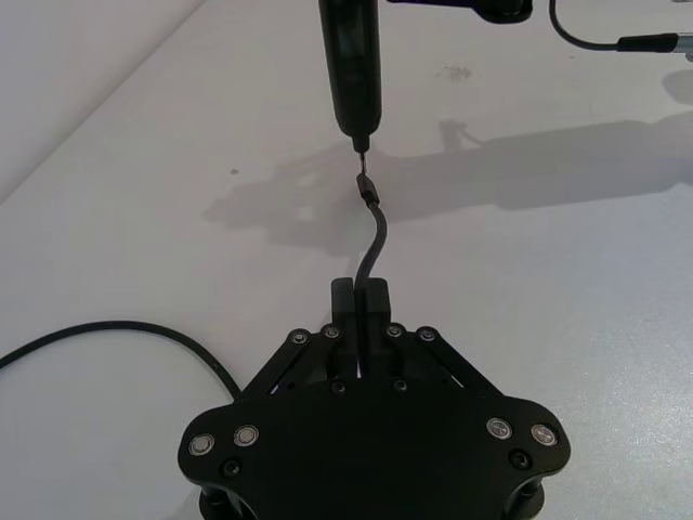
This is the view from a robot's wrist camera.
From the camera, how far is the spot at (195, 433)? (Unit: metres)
0.103 metres

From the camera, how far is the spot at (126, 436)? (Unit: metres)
0.263 metres

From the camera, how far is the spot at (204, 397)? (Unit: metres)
0.272 metres

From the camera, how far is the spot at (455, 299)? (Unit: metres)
0.295 metres

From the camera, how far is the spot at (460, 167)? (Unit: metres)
0.361 metres

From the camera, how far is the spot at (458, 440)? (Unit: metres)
0.098 metres

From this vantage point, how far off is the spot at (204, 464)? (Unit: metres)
0.096 metres

